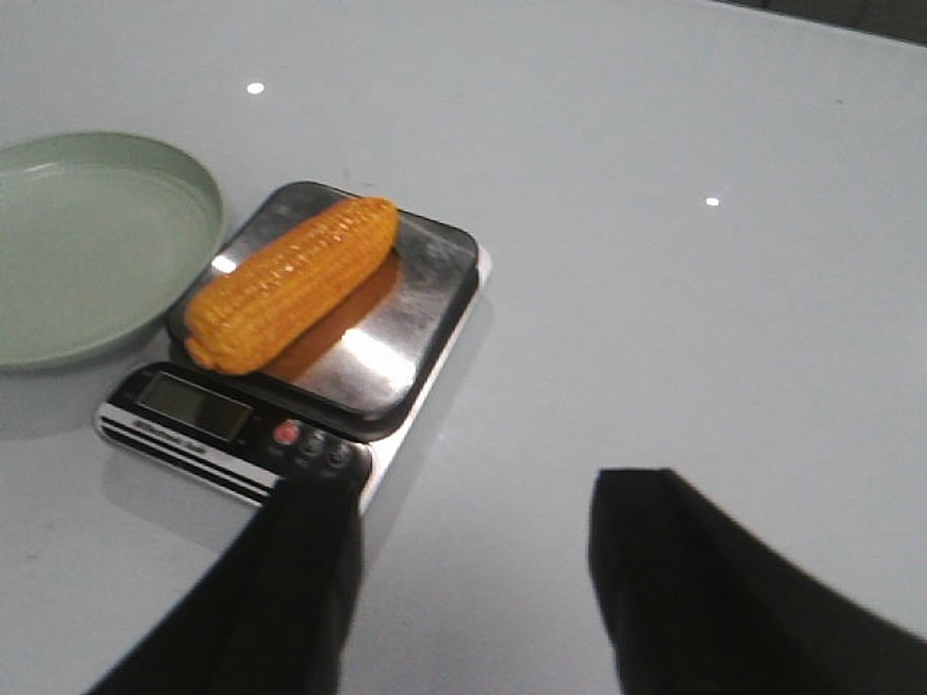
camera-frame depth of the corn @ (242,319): 331 mm.
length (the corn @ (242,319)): 132 mm.
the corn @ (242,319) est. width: 44 mm.
